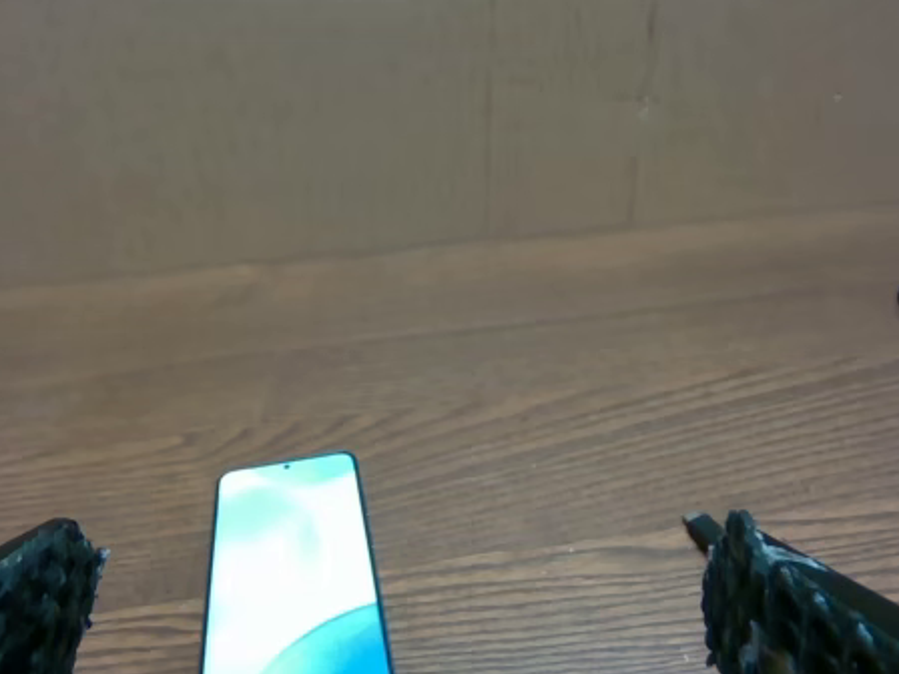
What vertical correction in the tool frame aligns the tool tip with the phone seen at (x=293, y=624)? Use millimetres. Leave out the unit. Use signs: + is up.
-158

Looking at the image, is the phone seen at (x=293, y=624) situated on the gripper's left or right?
left

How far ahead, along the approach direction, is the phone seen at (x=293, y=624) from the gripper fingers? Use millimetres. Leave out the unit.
117

